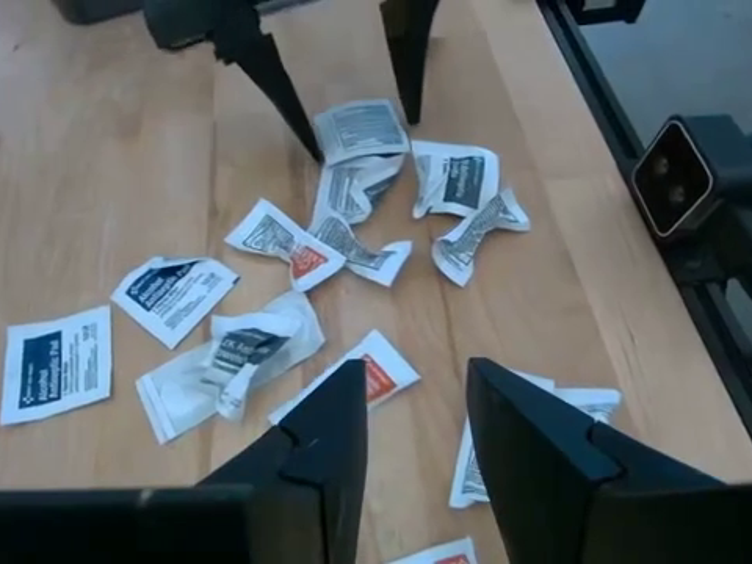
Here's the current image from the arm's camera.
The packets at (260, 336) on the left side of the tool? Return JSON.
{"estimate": true}

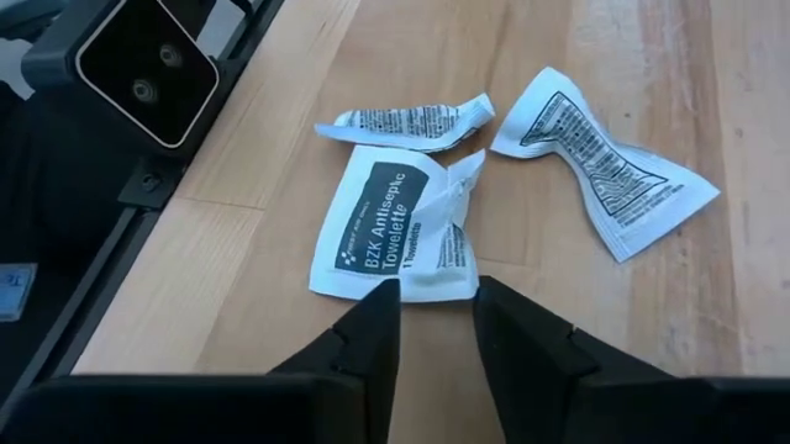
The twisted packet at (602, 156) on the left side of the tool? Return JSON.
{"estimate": false}

